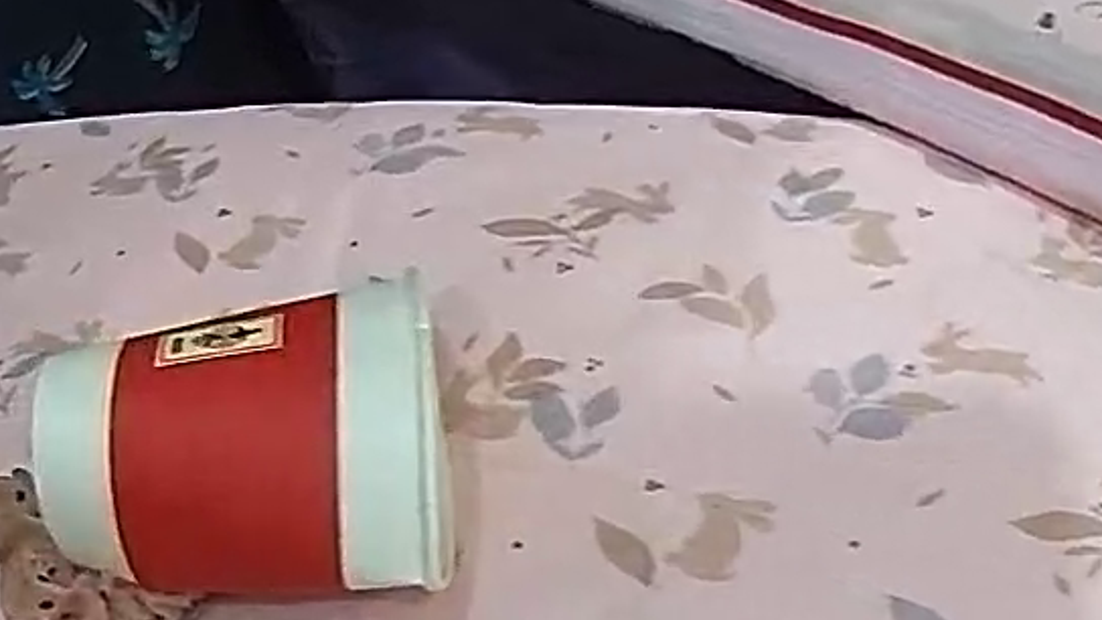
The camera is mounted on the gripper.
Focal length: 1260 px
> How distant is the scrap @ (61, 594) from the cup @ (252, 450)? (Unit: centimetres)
6.1 cm
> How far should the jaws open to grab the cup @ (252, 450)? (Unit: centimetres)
6.1 cm
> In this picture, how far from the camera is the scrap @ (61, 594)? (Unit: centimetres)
26.9 cm
